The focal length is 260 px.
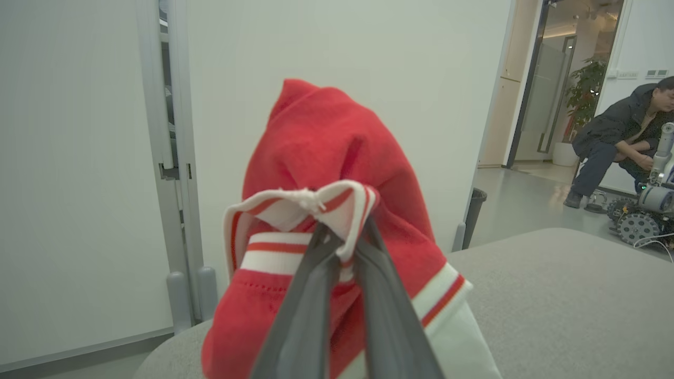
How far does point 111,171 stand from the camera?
0.499m

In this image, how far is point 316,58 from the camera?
2.008ft

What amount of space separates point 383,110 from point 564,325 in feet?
1.957

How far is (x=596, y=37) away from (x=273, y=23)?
448.5 centimetres

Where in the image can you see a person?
[616,137]

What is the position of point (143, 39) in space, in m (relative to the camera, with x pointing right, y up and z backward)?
(-0.358, 0.281, -0.466)

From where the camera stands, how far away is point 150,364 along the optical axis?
0.297 metres

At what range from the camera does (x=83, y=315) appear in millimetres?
542

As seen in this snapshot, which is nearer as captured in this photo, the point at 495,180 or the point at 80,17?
the point at 80,17

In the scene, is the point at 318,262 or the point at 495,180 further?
the point at 495,180

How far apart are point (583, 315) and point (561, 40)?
4.442 meters

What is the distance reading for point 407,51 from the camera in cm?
71.9

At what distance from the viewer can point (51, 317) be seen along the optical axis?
1.683ft

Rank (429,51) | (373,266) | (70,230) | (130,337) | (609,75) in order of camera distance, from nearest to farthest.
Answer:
(373,266) → (70,230) → (130,337) → (429,51) → (609,75)

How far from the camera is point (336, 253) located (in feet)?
0.263

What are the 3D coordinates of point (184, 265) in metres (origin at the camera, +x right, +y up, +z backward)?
(-0.360, -0.179, -0.611)

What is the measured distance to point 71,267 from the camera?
1.671 feet

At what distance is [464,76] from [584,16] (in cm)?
400.9
